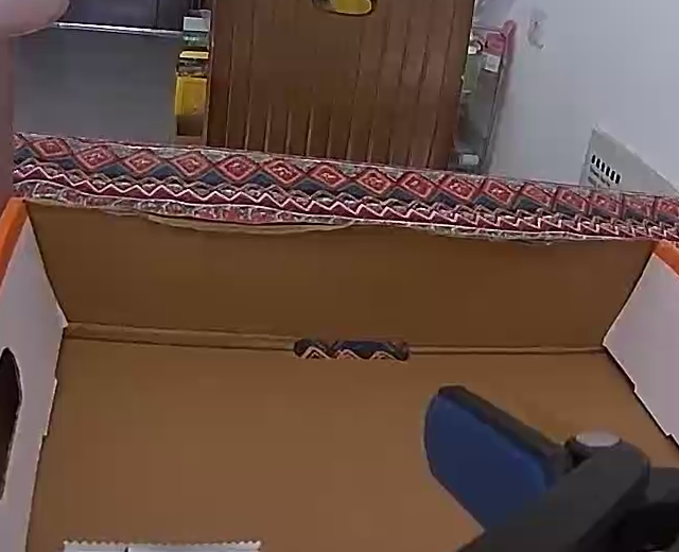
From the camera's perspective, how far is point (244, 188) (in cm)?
56.0

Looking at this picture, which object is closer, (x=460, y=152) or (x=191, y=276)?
(x=191, y=276)

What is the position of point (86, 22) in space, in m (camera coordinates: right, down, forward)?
(-1.463, -1.490, 4.326)

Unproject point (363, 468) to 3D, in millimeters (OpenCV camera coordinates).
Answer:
(11, 78, 317)

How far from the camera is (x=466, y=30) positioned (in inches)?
44.43

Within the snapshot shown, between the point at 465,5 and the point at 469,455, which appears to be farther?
the point at 465,5

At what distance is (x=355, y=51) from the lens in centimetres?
113.3

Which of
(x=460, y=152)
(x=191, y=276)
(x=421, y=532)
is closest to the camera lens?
(x=421, y=532)

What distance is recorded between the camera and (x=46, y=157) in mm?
548

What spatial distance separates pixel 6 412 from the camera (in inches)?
9.86

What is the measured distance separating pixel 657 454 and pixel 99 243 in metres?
0.278

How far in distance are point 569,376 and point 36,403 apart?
0.263 meters

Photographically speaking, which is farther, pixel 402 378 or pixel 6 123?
pixel 6 123

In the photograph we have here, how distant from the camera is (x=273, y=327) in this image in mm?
378

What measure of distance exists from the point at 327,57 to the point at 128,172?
639 millimetres

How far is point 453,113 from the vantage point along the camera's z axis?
1.174m

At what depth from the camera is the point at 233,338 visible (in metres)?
0.374

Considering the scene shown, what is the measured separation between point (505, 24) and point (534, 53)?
0.214 m

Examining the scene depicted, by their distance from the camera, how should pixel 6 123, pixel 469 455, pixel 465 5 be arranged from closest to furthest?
pixel 469 455
pixel 6 123
pixel 465 5

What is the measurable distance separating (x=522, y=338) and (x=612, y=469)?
32.4 centimetres

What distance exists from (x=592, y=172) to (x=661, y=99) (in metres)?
0.253

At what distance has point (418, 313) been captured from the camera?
1.279ft

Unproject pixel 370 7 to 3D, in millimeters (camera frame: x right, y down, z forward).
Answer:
(55, -388, 1117)
